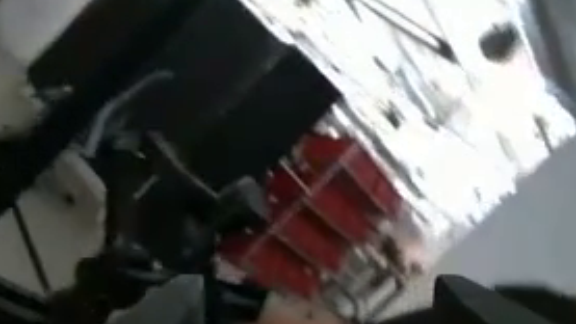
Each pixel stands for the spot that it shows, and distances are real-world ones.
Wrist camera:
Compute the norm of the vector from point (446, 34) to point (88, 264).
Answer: approx 3.73 m
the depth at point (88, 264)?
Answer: About 0.96 m.
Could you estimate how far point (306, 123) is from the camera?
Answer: 3.94 m.
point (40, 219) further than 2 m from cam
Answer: Yes.
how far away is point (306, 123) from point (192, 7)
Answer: Approximately 3.18 m.
